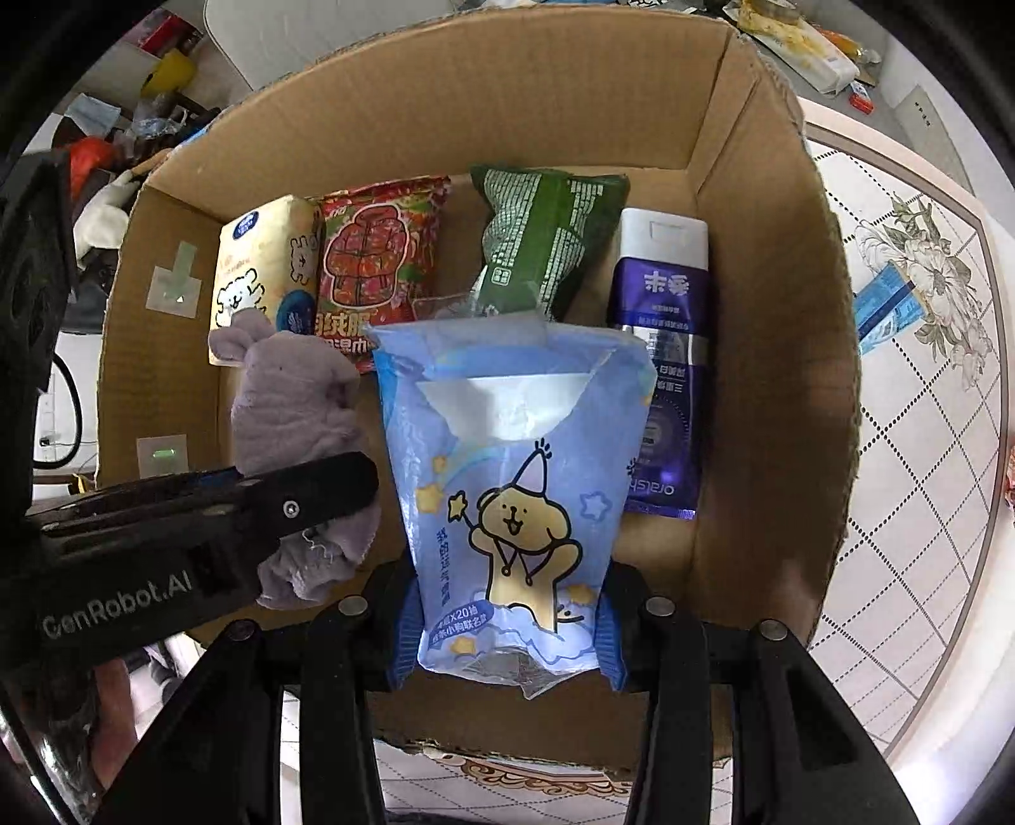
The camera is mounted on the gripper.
If they were matching objects, which would take up fewer pixels in this wrist-camera shot, the blue tissue pack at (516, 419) or the purple bottle at (660, 290)?
the purple bottle
If someone looks at this photo as it is, which side, left or right, should they search for the box at (696, 121)?
right
Mirror this picture across its vertical midline: is the cloth at (294, 414) now right or left of centre?
right
